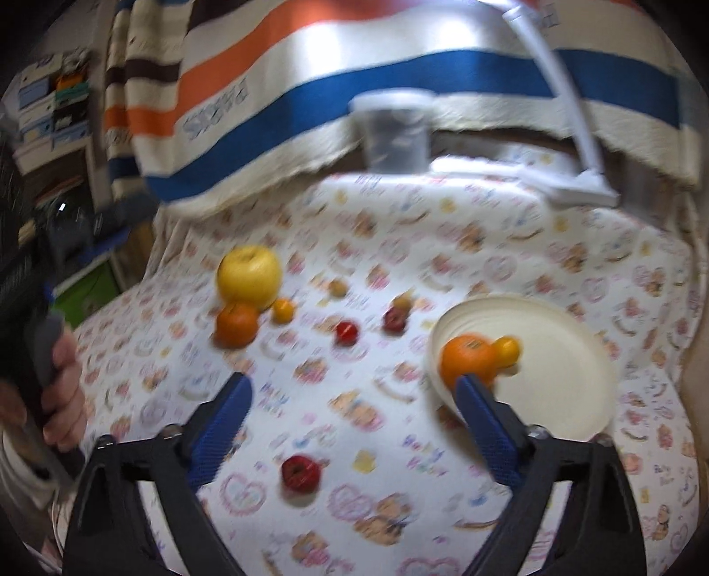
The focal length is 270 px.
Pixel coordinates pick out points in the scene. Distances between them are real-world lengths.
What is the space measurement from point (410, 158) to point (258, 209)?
25.0cm

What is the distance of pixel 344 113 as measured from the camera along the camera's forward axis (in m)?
0.290

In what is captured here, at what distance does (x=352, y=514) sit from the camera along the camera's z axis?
13.3 centimetres

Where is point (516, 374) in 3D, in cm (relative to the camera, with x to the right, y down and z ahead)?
(14.9, 6.9, 21.1)

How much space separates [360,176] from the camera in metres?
0.322

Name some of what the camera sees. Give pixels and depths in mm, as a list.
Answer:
- red fruit (301, 473): 142 mm
- cream plate (562, 354): 215 mm

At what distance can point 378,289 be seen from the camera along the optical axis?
359mm

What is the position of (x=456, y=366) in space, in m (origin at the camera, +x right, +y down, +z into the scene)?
(0.078, 0.052, 0.194)

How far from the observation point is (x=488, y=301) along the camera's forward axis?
0.925 ft

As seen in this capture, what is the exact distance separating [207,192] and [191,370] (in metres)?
0.276

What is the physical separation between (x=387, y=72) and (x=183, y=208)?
38.4 centimetres

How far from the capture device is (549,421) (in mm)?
163

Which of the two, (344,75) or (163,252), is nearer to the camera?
(344,75)

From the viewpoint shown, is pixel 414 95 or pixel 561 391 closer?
pixel 561 391

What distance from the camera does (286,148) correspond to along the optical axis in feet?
0.966

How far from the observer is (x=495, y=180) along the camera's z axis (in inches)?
10.80

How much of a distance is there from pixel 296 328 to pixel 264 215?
0.210 metres

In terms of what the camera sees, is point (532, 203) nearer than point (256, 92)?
Yes
